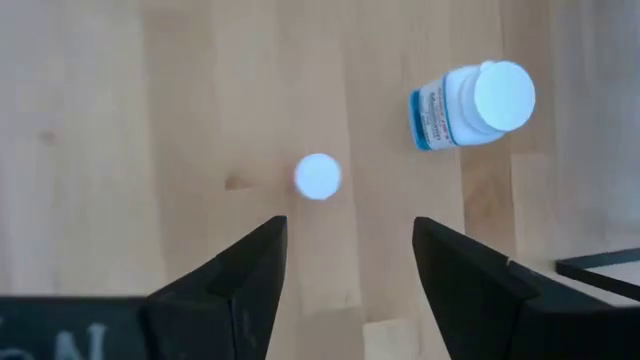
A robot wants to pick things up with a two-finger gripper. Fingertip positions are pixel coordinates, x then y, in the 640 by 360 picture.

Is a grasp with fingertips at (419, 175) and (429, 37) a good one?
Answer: No

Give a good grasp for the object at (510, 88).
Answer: [[462, 176], [465, 41]]

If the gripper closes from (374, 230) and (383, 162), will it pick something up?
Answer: No

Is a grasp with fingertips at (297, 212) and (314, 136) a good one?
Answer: Yes

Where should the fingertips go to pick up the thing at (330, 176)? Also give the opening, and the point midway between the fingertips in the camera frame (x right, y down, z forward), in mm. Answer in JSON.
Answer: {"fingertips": [[309, 210], [313, 139]], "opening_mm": 47, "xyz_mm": [-5, 0, 213]}

